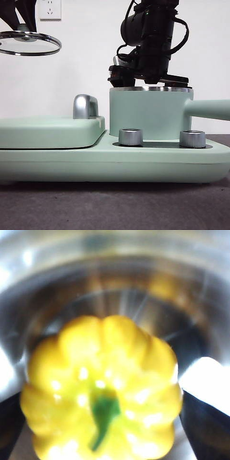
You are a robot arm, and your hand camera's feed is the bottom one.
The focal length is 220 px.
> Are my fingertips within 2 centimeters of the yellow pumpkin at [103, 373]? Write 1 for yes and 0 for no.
0
